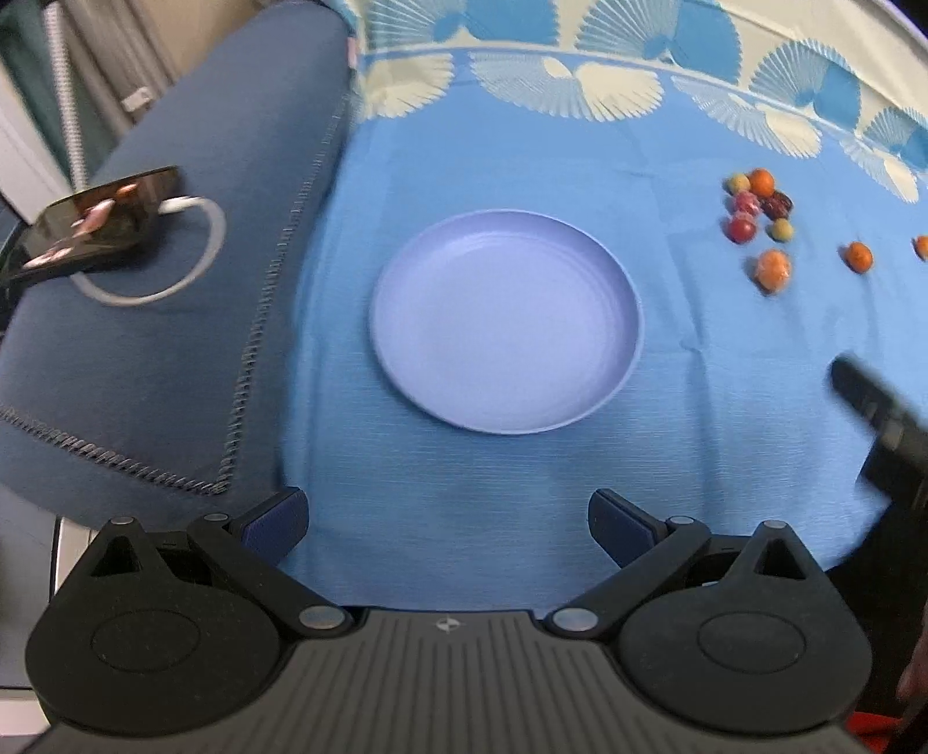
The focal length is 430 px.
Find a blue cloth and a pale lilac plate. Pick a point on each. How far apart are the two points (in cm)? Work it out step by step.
Blue cloth: at (493, 522), depth ≈ 27.2 cm
Pale lilac plate: at (614, 371), depth ≈ 29.2 cm
Offset in the image plane ≈ 13.3 cm
Depth offset = 29.2 − 27.2 = 2.0 cm
Total distance = √(offset in the image plane² + depth offset²) = √(13.3² + 2.0²) = 13.4 cm
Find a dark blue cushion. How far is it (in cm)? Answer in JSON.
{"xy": [173, 347], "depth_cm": 21.6}
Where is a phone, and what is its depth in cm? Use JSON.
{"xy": [98, 223], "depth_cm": 19.4}
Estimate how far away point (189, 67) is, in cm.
62.4
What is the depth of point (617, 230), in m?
0.367
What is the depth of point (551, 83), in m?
0.472
